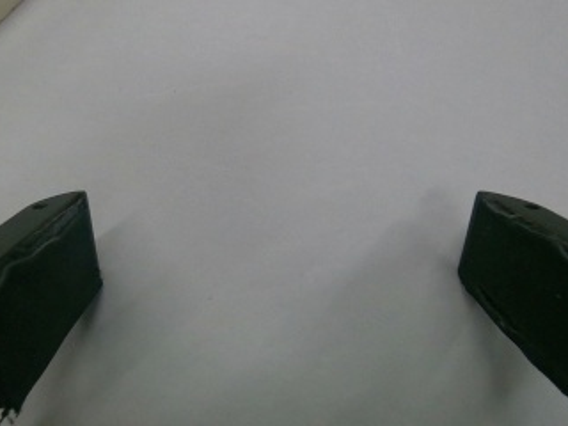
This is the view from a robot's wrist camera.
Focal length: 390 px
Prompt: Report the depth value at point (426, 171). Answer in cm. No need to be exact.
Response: About 11 centimetres from the camera.

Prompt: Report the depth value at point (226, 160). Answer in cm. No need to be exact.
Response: About 11 centimetres from the camera.

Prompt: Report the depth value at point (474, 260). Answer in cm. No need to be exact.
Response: About 9 centimetres from the camera.

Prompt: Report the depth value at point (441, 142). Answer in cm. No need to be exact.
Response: About 12 centimetres from the camera.

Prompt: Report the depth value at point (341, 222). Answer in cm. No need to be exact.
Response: About 10 centimetres from the camera.

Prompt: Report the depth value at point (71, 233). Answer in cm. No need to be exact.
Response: About 7 centimetres from the camera.

